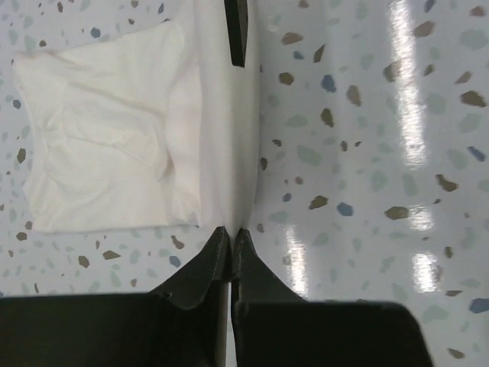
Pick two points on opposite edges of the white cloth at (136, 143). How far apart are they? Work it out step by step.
Real span: about 22.4 cm
Edges: (136, 32), (136, 227)
Span in the image = 227 - 32 = 195 px
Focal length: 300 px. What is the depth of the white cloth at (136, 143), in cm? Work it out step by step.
Distance from the camera = focal length * real span / span in the image = 300 * 22.4 / 195 = 34.5 cm
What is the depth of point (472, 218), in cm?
25.3
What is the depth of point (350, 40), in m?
0.277
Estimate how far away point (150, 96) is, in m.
0.326
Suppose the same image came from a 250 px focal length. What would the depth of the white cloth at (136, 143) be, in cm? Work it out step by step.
Distance from the camera = focal length * real span / span in the image = 250 * 22.4 / 195 = 28.7 cm
